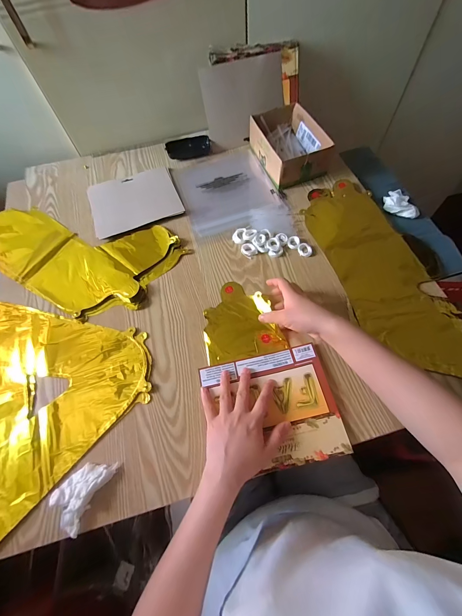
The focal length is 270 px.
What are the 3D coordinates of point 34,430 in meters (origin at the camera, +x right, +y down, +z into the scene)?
(-0.303, 0.188, 0.423)

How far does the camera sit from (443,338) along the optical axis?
17.51 inches

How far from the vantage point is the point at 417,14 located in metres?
0.655

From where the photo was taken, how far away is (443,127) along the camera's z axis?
1098mm

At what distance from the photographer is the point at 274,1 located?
0.594 m

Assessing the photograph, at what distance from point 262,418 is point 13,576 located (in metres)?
1.059

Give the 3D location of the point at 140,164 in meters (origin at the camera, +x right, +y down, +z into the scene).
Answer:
(-0.232, -0.371, 0.707)

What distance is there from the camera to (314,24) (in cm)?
64.2

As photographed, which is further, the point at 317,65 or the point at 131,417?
the point at 317,65

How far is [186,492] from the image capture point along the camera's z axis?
37.5 centimetres

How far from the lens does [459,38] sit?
2.896 feet

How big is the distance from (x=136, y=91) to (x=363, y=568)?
33.49 inches

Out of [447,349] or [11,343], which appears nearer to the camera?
[447,349]

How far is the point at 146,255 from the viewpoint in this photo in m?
0.562

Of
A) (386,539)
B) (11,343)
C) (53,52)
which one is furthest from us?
(53,52)

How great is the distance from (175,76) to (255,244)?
0.431 m

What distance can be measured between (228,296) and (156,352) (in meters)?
0.163

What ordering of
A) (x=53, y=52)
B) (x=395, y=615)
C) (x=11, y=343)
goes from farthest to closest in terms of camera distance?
(x=53, y=52)
(x=11, y=343)
(x=395, y=615)

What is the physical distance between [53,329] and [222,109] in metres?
0.613

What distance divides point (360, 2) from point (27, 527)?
117.2 centimetres

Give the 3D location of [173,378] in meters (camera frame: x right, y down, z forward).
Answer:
(-0.094, 0.115, 0.449)

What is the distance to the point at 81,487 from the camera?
37.4cm
